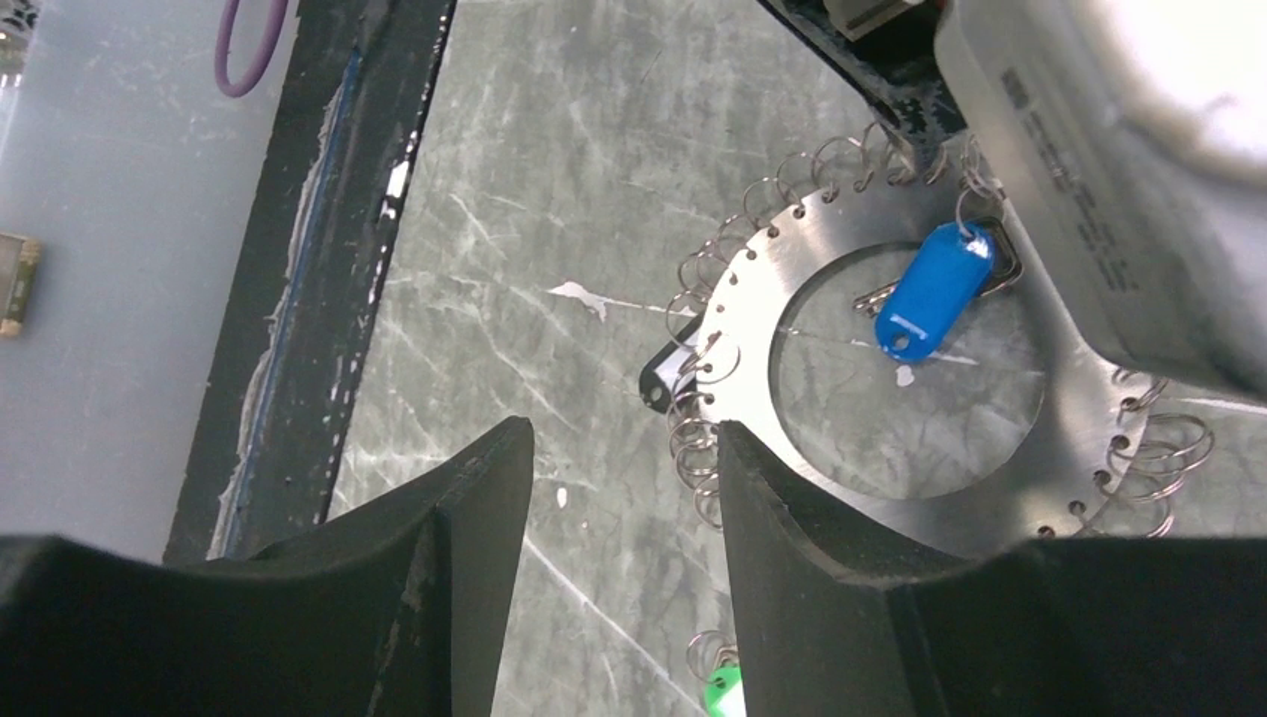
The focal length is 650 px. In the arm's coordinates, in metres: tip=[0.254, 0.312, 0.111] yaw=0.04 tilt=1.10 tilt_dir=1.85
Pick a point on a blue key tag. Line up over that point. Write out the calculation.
Blue key tag: pixel (948, 272)
Going straight down, the gripper lands at: (748, 450)
Offset right in the image ≈ 0.071 m
Offset up in the image ≈ 0.055 m
Image right, in the arm's axes = (cos(yaw), sin(yaw)) = (cos(0.04), sin(0.04)) = (0.999, 0.040)
Image up, in the arm's axes = (-sin(yaw), cos(yaw)) = (-0.040, 0.999)
Move = offset right · image right + offset up · image up = 0.071 · (0.999, 0.040) + 0.055 · (-0.040, 0.999) = (0.069, 0.058) m
Target = tip + move = (0.254, 0.312) + (0.069, 0.058) = (0.323, 0.370) m
Length of the move = √(0.069² + 0.058²) = 0.090 m
Lined up before the move (within 0.02 m)? 0.090 ≥ 0.02, so no
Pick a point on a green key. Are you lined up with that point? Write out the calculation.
Green key: pixel (723, 687)
Going straight down, the gripper lands at: (748, 450)
Offset right in the image ≈ -0.010 m
Offset up in the image ≈ -0.084 m
Image right, in the arm's axes = (cos(yaw), sin(yaw)) = (cos(0.04), sin(0.04)) = (0.999, 0.040)
Image up, in the arm's axes = (-sin(yaw), cos(yaw)) = (-0.040, 0.999)
Move = offset right · image right + offset up · image up = -0.010 · (0.999, 0.040) + (-0.084) · (-0.040, 0.999) = (-0.007, -0.084) m
Target = tip + move = (0.254, 0.312) + (-0.007, -0.084) = (0.247, 0.228) m
Length of the move = √((-0.007)² + (-0.084)²) = 0.084 m
Lined up (within 0.02 m)? 0.084 ≥ 0.02, so no
